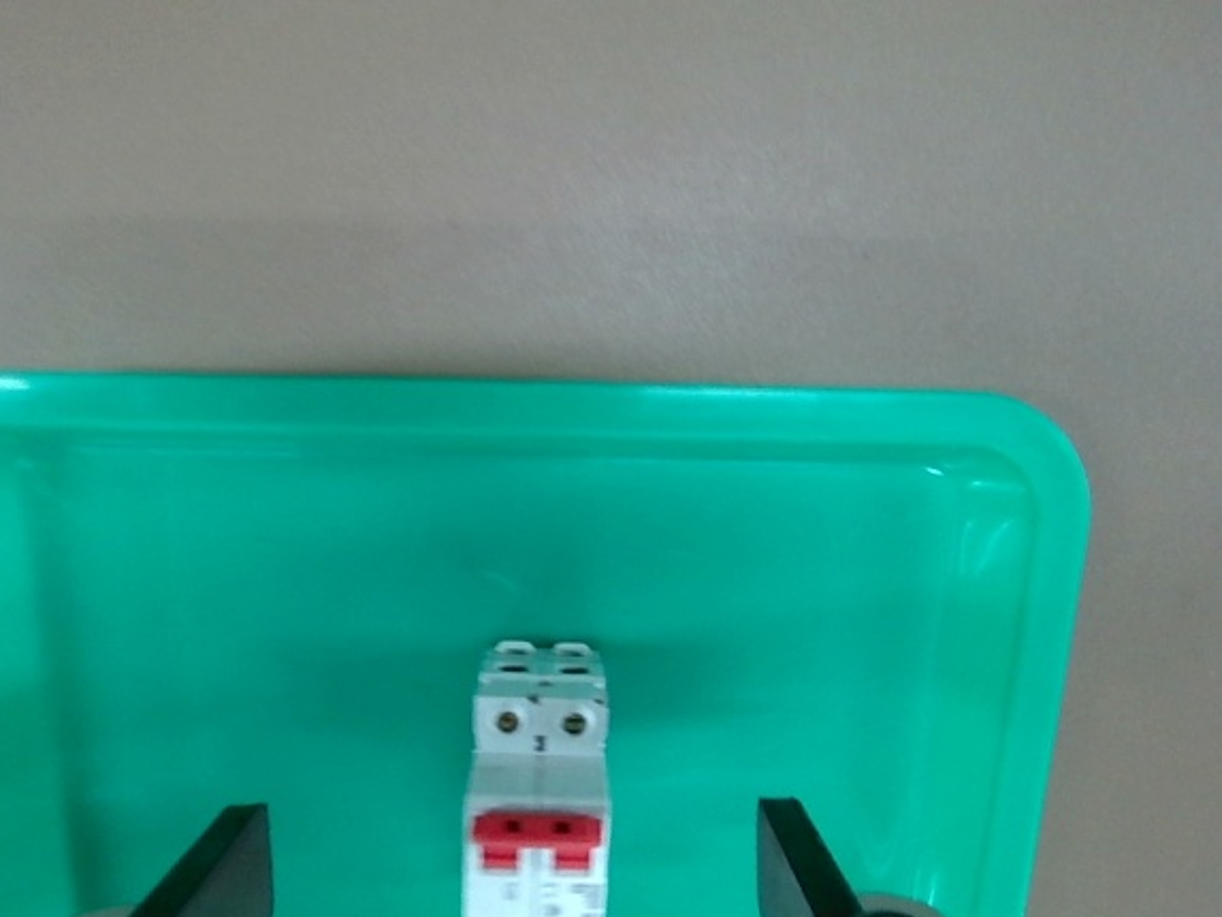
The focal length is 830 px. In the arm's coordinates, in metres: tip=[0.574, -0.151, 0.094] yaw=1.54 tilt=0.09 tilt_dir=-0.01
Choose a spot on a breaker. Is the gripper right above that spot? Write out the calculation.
Breaker: pixel (544, 830)
Where the gripper would land: (526, 675)
Error right in the image ≈ 0.006 m
Error up in the image ≈ -0.025 m
Image right, in the arm's axes = (cos(yaw), sin(yaw)) = (cos(1.54), sin(1.54)) = (0.031, 1.000)
Image up, in the arm's axes = (-sin(yaw), cos(yaw)) = (-1.000, 0.031)
Move = error right · image right + error up · image up = 0.006 · (0.031, 1.000) + (-0.025) · (-1.000, 0.031) = (0.025, 0.005) m
New position = tip + move = (0.574, -0.151) + (0.025, 0.005) = (0.599, -0.146) m
Distance to move = √(0.025² + 0.005²) = 0.025 m
Lined up (within 0.02 m)? 0.025 ≥ 0.02, so no
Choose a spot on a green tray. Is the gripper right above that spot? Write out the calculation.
Green tray: pixel (33, 555)
Where the gripper would land: (526, 675)
Error right in the image ≈ -0.151 m
Error up in the image ≈ 0.030 m
Image right, in the arm's axes = (cos(yaw), sin(yaw)) = (cos(1.54), sin(1.54)) = (0.031, 1.000)
Image up, in the arm's axes = (-sin(yaw), cos(yaw)) = (-1.000, 0.031)
Move = error right · image right + error up · image up = -0.151 · (0.031, 1.000) + 0.030 · (-1.000, 0.031) = (-0.035, -0.150) m
New position = tip + move = (0.574, -0.151) + (-0.035, -0.150) = (0.539, -0.301) m
Distance to move = √((-0.035)² + (-0.150)²) = 0.154 m
Lined up (within 0.02 m)? 0.154 ≥ 0.02, so no
